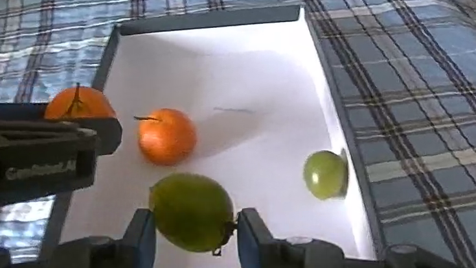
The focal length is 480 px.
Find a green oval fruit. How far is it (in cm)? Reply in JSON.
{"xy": [193, 214], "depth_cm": 14.4}
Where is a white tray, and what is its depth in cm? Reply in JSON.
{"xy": [255, 91], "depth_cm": 38.2}
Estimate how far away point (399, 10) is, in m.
0.456
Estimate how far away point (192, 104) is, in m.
0.379
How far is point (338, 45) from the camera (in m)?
0.425
